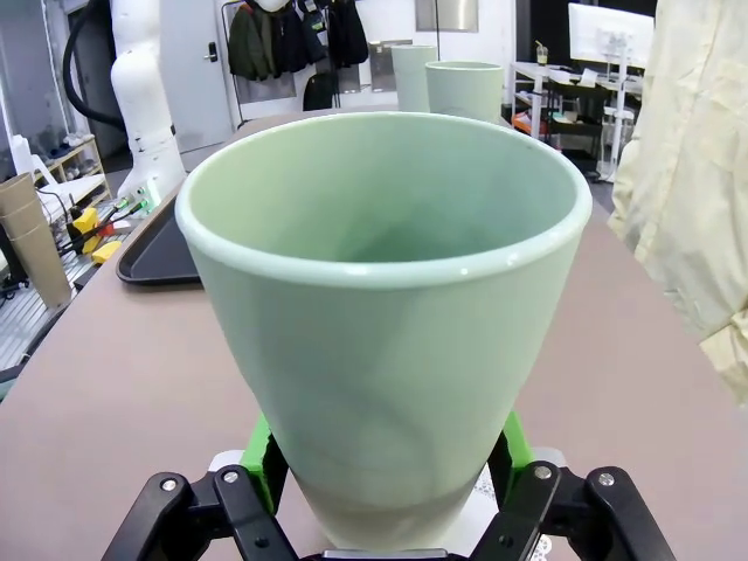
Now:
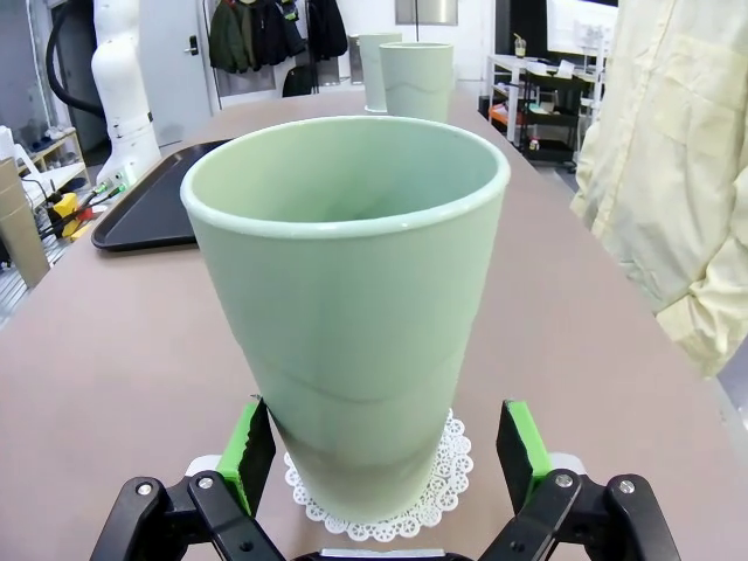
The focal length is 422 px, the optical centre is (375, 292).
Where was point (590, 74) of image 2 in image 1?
[613, 82]
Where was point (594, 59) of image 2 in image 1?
[617, 66]
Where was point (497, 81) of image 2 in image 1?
[519, 89]
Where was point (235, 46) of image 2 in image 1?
[255, 53]
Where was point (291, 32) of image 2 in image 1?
[312, 39]
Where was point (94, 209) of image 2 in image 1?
[115, 225]
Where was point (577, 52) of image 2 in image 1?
[600, 59]
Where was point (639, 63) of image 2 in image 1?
[683, 85]
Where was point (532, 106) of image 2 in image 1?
[555, 115]
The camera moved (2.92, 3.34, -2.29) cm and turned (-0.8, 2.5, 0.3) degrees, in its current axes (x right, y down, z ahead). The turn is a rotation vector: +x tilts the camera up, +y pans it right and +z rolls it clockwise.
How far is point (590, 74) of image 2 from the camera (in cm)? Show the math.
Match in image 1: (613, 82)
Lens distortion: too large to triangulate
Estimated depth ≈ 249.5 cm
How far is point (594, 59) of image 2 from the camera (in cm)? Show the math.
Match in image 1: (617, 66)
Lens distortion: too large to triangulate
Estimated depth ≈ 244.3 cm
